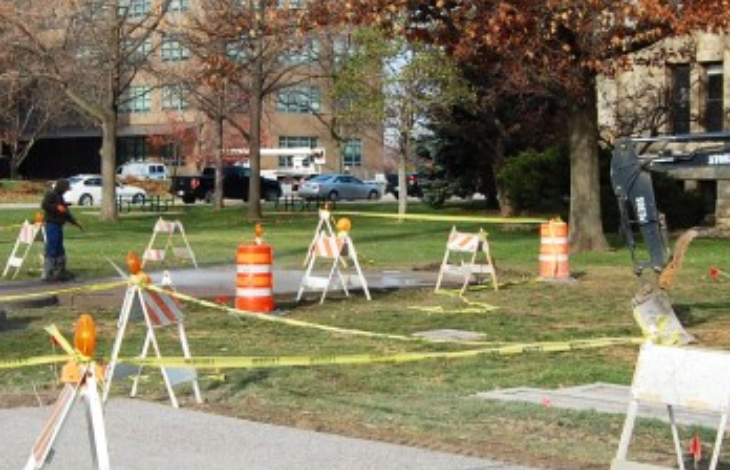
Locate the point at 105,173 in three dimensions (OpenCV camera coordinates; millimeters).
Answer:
(-8521, -2039, 49193)

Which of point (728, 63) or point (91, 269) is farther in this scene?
point (728, 63)

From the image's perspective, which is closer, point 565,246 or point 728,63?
point 565,246

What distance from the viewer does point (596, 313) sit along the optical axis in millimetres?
19387

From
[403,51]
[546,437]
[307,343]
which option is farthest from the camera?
[403,51]

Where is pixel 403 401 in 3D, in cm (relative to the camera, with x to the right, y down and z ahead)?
(31, 135, 1226)

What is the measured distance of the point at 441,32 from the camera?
101ft

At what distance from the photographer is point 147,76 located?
207 feet

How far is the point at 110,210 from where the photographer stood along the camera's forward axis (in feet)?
161

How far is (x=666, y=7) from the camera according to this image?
2711 centimetres

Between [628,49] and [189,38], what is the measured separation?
62.8 ft

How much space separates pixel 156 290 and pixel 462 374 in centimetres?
340

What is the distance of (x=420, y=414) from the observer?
11621 millimetres

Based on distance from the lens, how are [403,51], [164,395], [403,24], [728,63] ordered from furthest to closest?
[403,51] → [728,63] → [403,24] → [164,395]

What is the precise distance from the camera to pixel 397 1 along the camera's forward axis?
28.8 m

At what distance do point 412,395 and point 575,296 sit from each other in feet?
31.2

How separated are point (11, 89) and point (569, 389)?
5557cm

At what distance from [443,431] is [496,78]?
108ft

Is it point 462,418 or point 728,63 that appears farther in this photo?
point 728,63

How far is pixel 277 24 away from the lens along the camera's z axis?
30.3 m

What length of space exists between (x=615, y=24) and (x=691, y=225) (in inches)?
574

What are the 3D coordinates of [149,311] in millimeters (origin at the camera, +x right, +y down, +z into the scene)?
(-1686, 601, 11744)

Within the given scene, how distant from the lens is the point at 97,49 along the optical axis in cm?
5031
